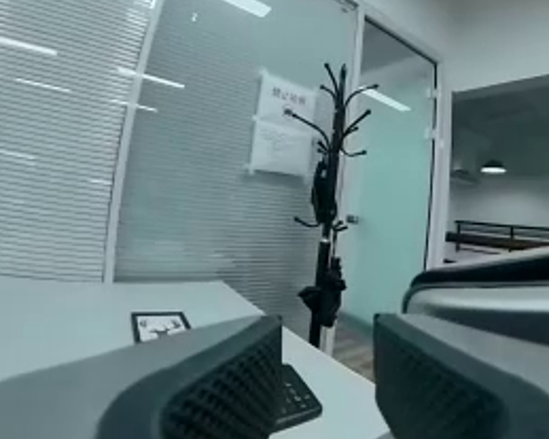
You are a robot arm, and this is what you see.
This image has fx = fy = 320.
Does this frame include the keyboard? Yes.
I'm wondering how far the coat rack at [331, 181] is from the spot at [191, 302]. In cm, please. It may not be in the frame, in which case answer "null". 70.5 cm.
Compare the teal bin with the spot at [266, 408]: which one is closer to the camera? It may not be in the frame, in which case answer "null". null
